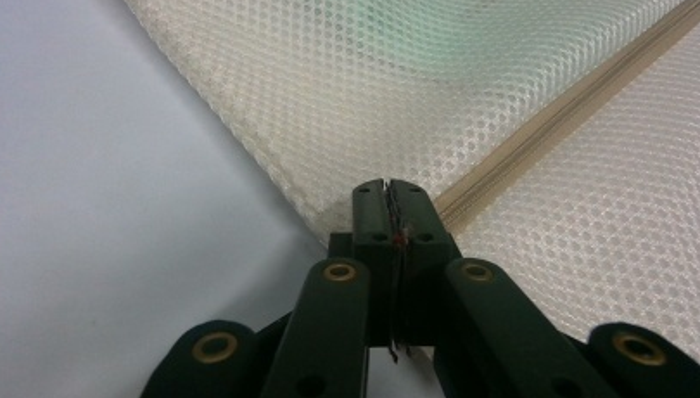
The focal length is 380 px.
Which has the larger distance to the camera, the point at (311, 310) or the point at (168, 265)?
point at (168, 265)
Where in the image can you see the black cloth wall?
black cloth wall not found
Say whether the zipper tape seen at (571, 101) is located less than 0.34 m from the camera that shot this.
yes
